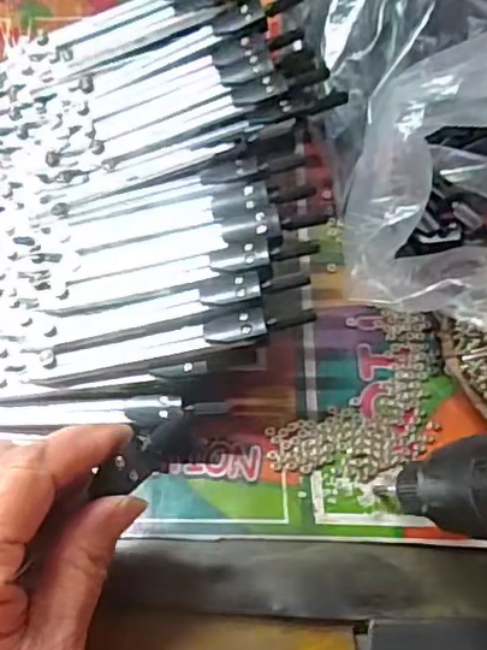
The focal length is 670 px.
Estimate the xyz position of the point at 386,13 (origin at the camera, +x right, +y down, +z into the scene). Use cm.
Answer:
(5.5, -12.1, 31.1)

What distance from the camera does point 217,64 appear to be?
1.062 ft

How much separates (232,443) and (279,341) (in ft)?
0.172

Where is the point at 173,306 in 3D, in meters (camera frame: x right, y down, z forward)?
(-0.029, -0.005, 0.267)

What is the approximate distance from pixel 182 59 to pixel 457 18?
116mm

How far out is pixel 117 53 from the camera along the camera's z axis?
34.3 centimetres

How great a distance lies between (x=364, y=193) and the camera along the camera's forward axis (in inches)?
11.19

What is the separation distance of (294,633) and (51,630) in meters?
0.104

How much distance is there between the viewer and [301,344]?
0.301 meters

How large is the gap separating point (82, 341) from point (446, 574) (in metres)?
0.168

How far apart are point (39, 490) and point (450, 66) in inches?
8.06

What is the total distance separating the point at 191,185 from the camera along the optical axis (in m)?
0.291

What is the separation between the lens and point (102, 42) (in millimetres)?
347

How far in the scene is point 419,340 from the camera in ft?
0.997

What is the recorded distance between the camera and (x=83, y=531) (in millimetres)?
191

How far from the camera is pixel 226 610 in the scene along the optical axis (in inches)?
9.33

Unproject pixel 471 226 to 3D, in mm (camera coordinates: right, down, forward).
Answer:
(95, -37, 313)
